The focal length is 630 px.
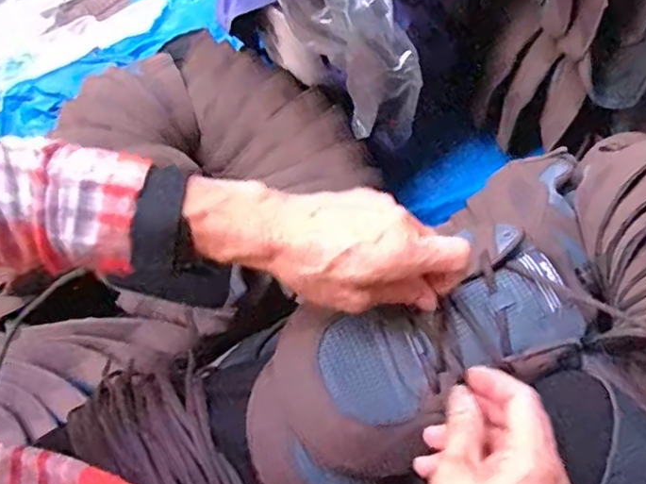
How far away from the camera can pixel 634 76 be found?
2.103 feet

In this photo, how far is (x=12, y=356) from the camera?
671 millimetres

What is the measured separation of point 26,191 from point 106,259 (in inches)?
2.11

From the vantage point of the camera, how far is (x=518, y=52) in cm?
74.3

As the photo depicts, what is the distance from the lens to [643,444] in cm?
38.1

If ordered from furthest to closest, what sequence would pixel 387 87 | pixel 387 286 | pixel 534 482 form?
pixel 387 87, pixel 387 286, pixel 534 482

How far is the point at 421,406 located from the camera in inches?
15.17

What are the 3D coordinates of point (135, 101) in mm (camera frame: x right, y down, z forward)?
(-213, -161, 721)

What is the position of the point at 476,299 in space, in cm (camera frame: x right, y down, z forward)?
(9.9, 3.7, 40.0)

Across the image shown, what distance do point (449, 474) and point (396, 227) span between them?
0.423ft

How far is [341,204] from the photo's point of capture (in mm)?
355

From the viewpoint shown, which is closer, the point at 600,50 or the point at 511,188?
the point at 511,188

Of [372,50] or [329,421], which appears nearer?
[329,421]

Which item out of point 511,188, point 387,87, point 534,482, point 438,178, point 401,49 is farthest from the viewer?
point 438,178

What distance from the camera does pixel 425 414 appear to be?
384mm

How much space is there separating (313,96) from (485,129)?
234 millimetres

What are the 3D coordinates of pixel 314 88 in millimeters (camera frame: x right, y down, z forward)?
(-10, -193, 781)

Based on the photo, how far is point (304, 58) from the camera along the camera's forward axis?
0.761 metres

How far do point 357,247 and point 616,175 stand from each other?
27.8 centimetres

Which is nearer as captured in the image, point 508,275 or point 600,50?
point 508,275

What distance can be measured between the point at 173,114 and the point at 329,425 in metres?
0.460

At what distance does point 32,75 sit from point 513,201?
76.4 centimetres

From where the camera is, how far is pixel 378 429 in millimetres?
385
